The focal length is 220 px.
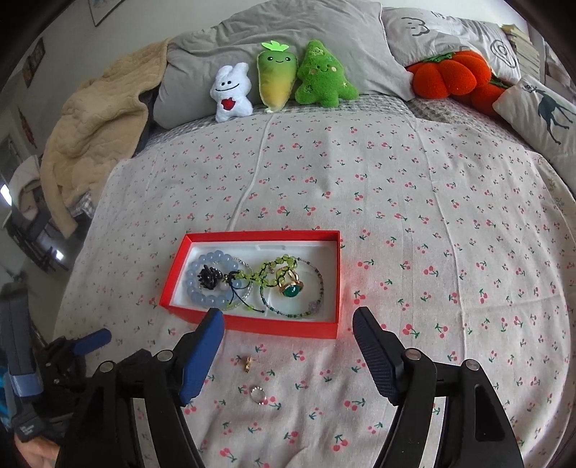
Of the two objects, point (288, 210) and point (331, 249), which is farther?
point (288, 210)

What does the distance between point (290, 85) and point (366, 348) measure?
620mm

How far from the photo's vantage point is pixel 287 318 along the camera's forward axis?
0.628 ft

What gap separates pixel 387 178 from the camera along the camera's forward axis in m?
0.307

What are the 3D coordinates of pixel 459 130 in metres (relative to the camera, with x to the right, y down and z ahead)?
(0.363, -0.262, 0.311)

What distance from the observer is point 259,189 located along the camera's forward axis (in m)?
0.337

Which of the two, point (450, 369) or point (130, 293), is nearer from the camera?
point (450, 369)

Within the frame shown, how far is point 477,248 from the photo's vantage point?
0.213 meters

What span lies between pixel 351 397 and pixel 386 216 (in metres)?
0.217

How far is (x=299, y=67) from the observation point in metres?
0.442

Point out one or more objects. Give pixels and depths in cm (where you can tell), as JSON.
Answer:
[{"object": "gold earring", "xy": [248, 363], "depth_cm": 20.2}, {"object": "silver stone ring", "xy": [258, 394]}]

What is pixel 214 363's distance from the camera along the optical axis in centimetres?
21.0

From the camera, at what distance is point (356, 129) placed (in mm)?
343

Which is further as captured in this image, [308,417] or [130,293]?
[130,293]

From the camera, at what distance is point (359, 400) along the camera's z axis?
160 millimetres

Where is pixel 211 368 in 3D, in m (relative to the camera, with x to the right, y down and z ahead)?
(-0.084, 0.125, 0.207)

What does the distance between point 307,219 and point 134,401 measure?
0.329m

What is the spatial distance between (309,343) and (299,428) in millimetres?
87
